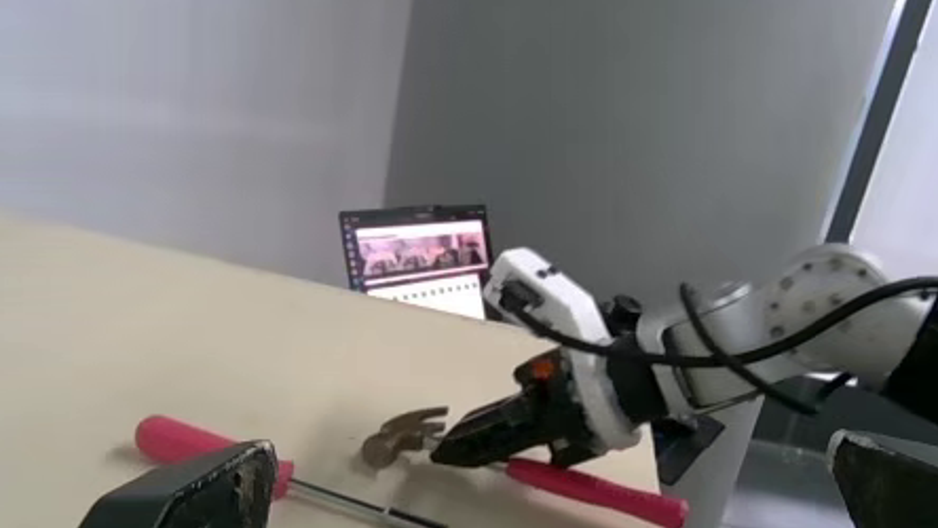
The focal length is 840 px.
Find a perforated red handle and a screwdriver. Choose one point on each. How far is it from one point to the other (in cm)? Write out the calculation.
Perforated red handle: at (658, 507), depth ≈ 45.3 cm
Screwdriver: at (165, 442), depth ≈ 42.7 cm
Difference across the image ≈ 26.1 cm
Depth difference = 45.3 - 42.7 = 2.6 cm
Straight-line distance = √(difference across the image² + depth difference²) = √(26.1² + 2.6²) = 26.2 cm
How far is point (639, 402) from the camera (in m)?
0.43
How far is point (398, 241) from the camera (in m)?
1.04
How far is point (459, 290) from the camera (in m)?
1.11
